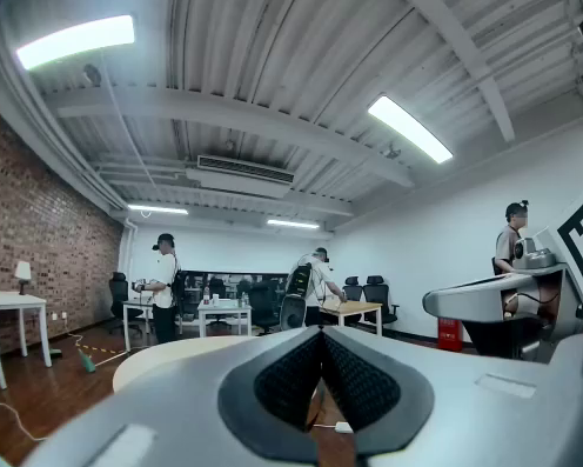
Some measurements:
Check whether the distance from the camera to the point at (178, 233) is below 900 centimetres.
Options: Yes | No
-> Yes
checking depth order, the point at (356, 200) or the point at (484, 242) nearer the camera?
Options: the point at (484, 242) | the point at (356, 200)
-> the point at (484, 242)
The point at (414, 315) is how far from the camera?
Options: 475 centimetres | 923 centimetres | 245 centimetres | 1794 centimetres
-> 245 centimetres
Give me the range from the camera to the point at (481, 227).
Options: 75 centimetres | 164 centimetres
-> 164 centimetres
Estimate the extra distance from the camera to the point at (247, 195) compared with the point at (234, 178).
Options: 66 centimetres | 106 centimetres
-> 66 centimetres
